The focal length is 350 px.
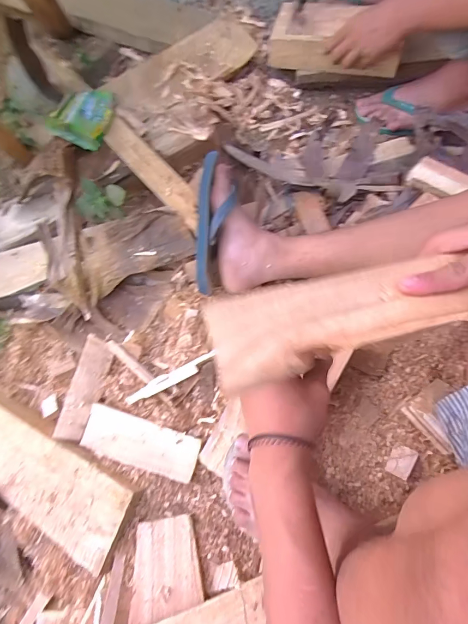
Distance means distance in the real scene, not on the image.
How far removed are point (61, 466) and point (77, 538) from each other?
108 millimetres

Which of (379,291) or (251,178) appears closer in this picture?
(379,291)

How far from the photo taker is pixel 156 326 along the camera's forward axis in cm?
64.3

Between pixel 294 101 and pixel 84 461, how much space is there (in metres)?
0.820

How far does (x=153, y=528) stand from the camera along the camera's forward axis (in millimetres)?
494

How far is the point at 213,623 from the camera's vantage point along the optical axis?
41.5cm

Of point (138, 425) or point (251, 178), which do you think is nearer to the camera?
point (138, 425)

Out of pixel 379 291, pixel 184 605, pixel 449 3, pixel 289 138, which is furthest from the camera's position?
pixel 289 138

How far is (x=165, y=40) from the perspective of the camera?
2.857 feet

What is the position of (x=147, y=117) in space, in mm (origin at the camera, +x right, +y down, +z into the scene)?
(-198, -442, 784)

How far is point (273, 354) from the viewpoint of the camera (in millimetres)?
246

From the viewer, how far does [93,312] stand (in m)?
0.689

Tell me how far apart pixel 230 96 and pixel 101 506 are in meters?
0.831

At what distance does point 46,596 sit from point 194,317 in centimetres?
49.2

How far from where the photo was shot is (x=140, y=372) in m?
0.592

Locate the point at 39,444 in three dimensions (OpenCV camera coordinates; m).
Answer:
(-0.331, 0.225, 0.587)

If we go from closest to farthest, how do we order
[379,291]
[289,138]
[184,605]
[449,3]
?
[379,291] → [184,605] → [449,3] → [289,138]

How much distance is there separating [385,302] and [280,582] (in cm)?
20.7

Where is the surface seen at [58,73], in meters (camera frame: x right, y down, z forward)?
(-0.404, -0.548, 0.793)

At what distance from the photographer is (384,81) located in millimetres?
750

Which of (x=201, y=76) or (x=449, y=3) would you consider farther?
(x=201, y=76)

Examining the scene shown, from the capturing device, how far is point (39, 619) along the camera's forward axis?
542mm

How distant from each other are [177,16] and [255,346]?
1.010 m
